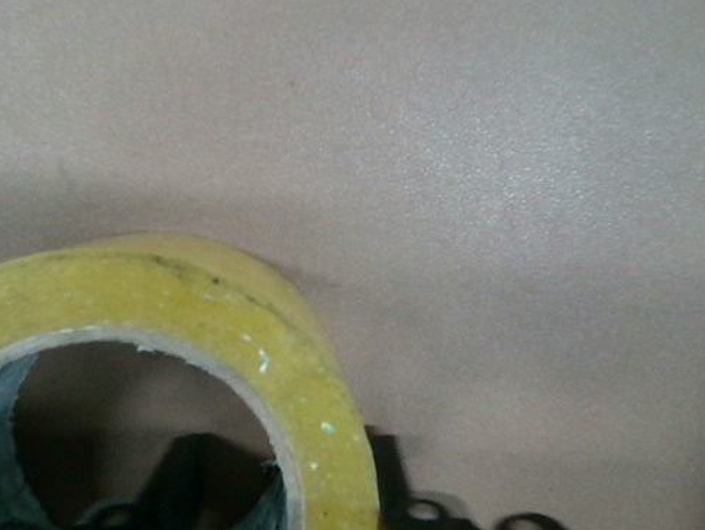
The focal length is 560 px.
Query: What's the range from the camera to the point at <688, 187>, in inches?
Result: 6.0
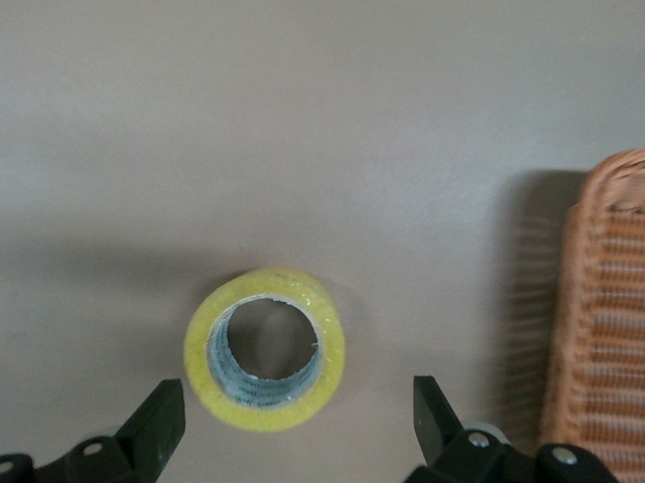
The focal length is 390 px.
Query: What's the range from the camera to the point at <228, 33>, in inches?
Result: 11.3
